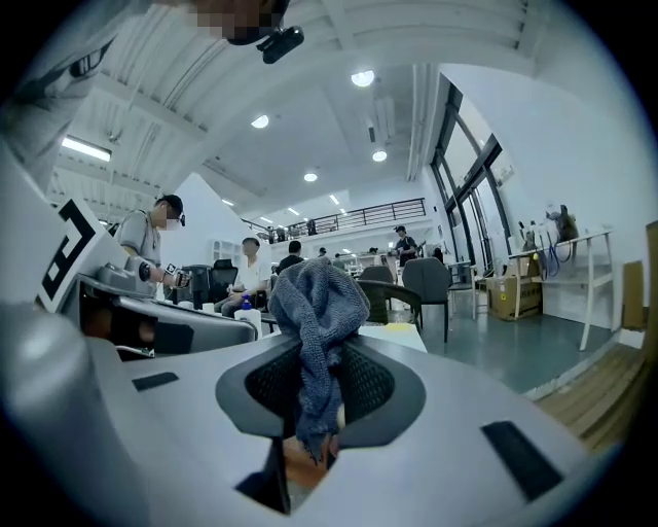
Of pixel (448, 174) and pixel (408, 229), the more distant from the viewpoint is pixel (408, 229).
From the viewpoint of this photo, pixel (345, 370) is 0.08 m away.
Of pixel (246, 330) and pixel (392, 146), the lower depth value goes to pixel (246, 330).
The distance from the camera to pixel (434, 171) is 4.51 m.
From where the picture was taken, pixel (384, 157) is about 5.06 m away.
